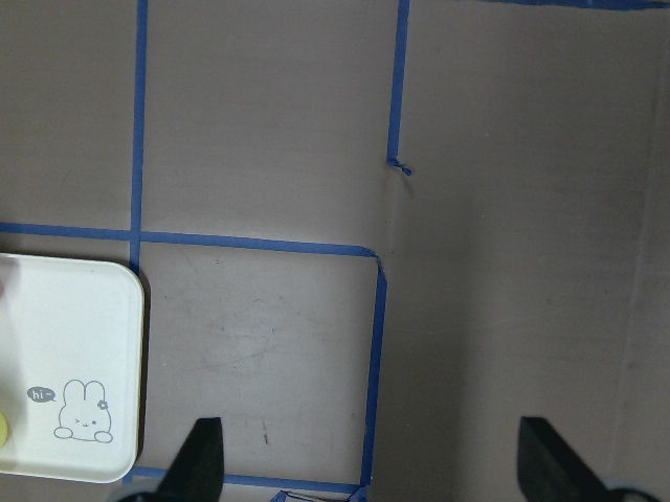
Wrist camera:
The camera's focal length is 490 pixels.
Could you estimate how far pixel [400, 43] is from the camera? 17.6 in.
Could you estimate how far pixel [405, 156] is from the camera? 18.0 in.
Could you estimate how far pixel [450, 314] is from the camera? 18.4 in.
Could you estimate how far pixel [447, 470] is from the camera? 19.0 in.
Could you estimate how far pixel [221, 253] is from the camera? 18.5 in.
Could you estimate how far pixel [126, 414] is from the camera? 19.1 in.
